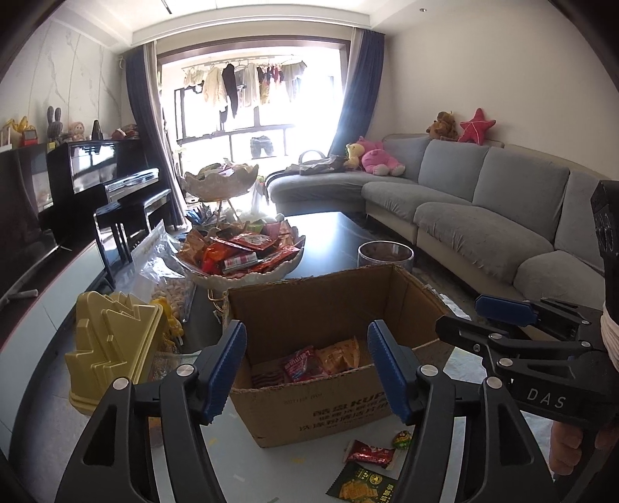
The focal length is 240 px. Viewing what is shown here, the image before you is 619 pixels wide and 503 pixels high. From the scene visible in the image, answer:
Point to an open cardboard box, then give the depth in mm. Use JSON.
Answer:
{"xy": [341, 410], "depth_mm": 199}

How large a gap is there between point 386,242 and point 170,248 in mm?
485

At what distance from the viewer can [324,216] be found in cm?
101.4

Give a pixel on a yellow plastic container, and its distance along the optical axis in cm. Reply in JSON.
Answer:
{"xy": [112, 352], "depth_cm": 19.5}

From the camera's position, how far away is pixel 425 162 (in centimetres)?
176.1

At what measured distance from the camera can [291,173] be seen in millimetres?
2035

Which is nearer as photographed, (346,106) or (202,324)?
(202,324)

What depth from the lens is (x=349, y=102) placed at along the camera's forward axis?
220.7 cm

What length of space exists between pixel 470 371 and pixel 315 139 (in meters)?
3.975

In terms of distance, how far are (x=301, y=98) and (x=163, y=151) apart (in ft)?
7.292

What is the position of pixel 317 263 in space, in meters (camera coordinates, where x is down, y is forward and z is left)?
(0.001, 0.636, -0.029)

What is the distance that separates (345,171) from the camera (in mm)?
2120

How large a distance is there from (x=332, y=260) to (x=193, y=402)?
596mm

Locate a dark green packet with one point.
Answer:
(360, 488)

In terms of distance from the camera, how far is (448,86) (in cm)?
143.8

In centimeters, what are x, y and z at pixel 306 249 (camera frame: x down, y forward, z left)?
(-4.1, 71.6, 0.1)

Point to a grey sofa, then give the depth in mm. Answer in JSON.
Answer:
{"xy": [484, 217], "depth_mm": 953}

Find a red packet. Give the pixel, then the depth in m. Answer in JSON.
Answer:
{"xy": [371, 453], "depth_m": 0.197}

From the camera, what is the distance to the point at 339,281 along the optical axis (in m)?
0.301

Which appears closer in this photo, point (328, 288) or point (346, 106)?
point (328, 288)

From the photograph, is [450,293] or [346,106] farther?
[346,106]

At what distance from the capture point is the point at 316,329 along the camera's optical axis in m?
0.331
